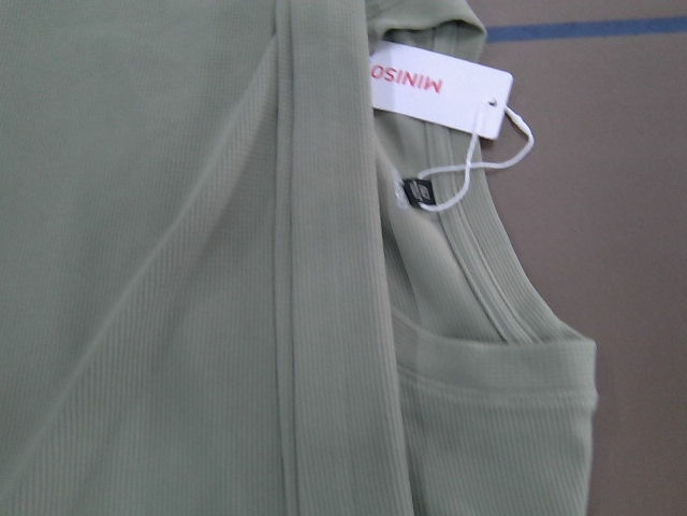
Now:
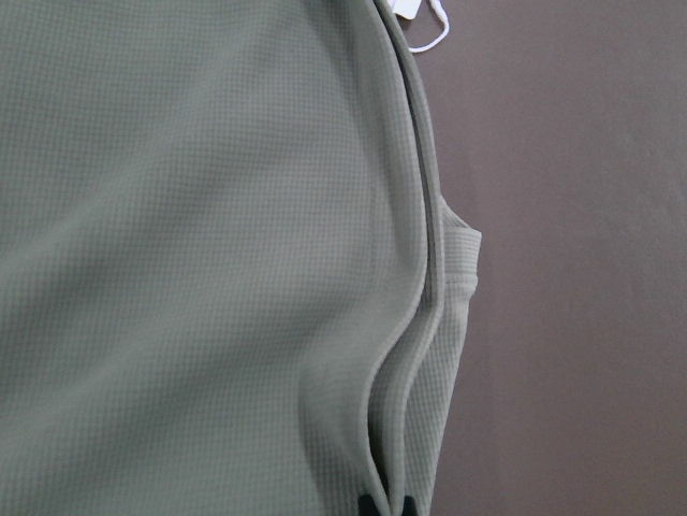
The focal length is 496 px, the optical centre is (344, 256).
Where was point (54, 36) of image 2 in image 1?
[190, 207]
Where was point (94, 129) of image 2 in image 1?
[223, 281]
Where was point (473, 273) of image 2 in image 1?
[591, 388]
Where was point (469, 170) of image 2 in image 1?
[573, 275]
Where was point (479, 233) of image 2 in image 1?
[592, 342]
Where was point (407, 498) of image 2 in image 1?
out of view
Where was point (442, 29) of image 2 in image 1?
[527, 140]
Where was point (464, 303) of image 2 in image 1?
[585, 421]
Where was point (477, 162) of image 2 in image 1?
[581, 266]
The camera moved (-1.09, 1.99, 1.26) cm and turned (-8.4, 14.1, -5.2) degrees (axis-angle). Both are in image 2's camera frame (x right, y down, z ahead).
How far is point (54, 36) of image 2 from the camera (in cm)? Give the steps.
In image 1: (190, 207)
Lens distortion: small
With the camera's turn undone = (190, 207) rotated by (8.4, -14.1, 5.2) degrees = (44, 99)
Shift in y = 99 - 36 = 63 px
Pixels from centre = 99 - 256 = -157 px
Depth = (focal length · move down - pixels from centre · move ahead) / shift = (496 · 1.99 - (-157) · 1.26) / 63 = (987.04 - (-197.82)) / 63 = 1184.86 / 63 = 18.8 cm
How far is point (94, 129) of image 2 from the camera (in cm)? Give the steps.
In image 1: (223, 281)
Lens distortion: small
With the camera's turn undone = (223, 281) rotated by (8.4, -14.1, 5.2) degrees = (83, 188)
Shift in y = 188 - 129 = 59 px
Pixels from centre = 188 - 256 = -68 px
Depth = (focal length · move down - pixels from centre · move ahead) / shift = (496 · 1.99 - (-68) · 1.26) / 59 = (987.04 - (-85.68)) / 59 = 1072.72 / 59 = 18.2 cm
